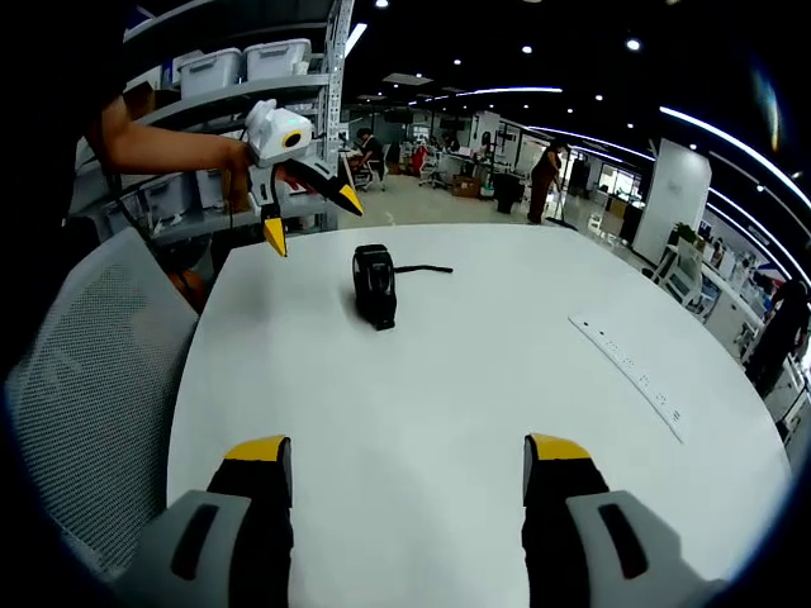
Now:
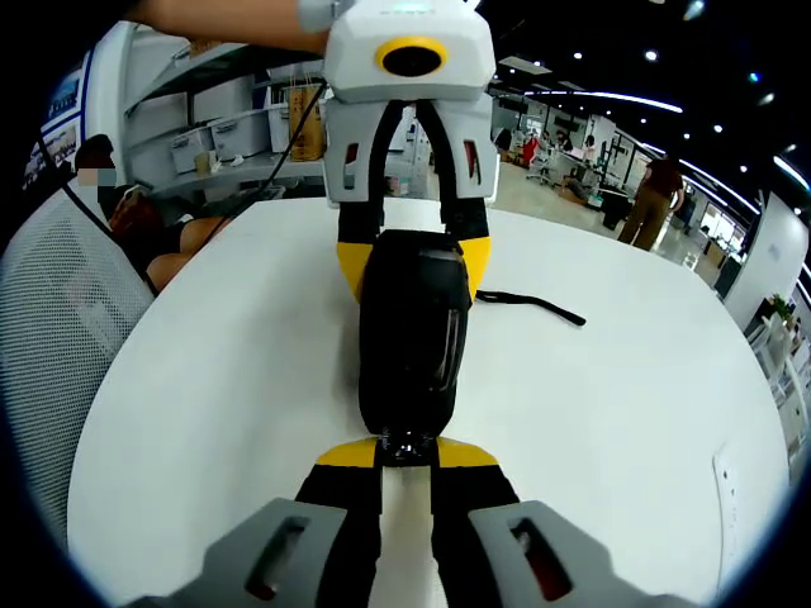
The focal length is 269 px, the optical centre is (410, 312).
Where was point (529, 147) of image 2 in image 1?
[417, 156]
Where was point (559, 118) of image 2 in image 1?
[444, 120]
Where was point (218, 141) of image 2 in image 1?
[152, 202]
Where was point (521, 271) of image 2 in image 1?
[415, 256]
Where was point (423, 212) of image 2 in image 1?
[347, 238]
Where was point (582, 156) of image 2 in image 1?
[469, 153]
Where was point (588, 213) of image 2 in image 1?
[482, 204]
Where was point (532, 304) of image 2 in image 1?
[423, 269]
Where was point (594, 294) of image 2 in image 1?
[461, 258]
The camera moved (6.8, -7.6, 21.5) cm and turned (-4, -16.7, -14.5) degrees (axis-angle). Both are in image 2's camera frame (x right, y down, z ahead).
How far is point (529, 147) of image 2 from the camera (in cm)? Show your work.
In image 1: (417, 156)
Lens distortion: too large to triangulate
Depth ≈ 398.5 cm
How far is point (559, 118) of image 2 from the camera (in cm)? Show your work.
In image 1: (444, 120)
Lens distortion: too large to triangulate
Depth ≈ 389.9 cm
